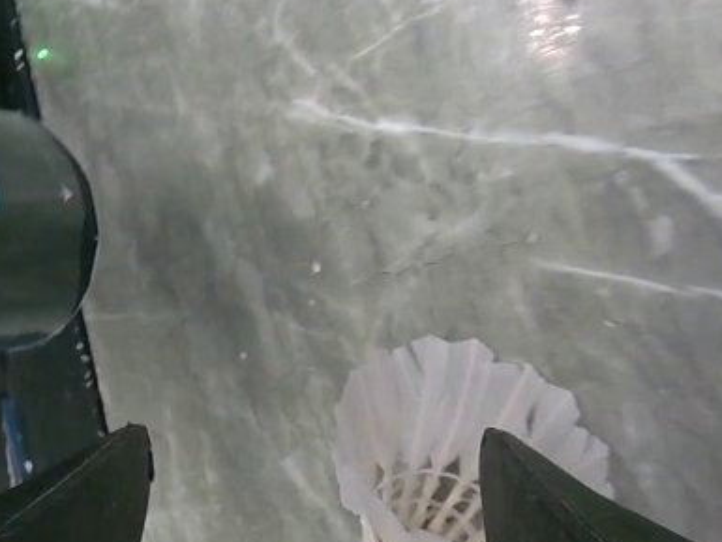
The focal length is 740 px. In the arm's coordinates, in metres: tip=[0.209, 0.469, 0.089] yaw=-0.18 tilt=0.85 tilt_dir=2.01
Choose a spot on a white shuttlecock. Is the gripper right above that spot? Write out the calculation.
White shuttlecock: at (449, 407)
Spot straight below the gripper: (443, 385)
Offset right in the picture ≈ 0.002 m
Offset up in the picture ≈ -0.006 m
Picture right, in the arm's axes = (cos(yaw), sin(yaw)) = (cos(-0.18), sin(-0.18)) = (0.984, -0.179)
Picture up, in the arm's axes = (-sin(yaw), cos(yaw)) = (0.179, 0.984)
Move = offset right * picture right + offset up * picture up = 0.002 * (0.984, -0.179) + (-0.006) * (0.179, 0.984) = (0.001, -0.006) m
Goal = tip + move = (0.209, 0.469) + (0.001, -0.006) = (0.210, 0.463) m
Length of the move = sqrt(0.001^2 + (-0.006)^2) = 0.006 m
Lined up (within 0.02 m)? 0.006 < 0.02, so yes
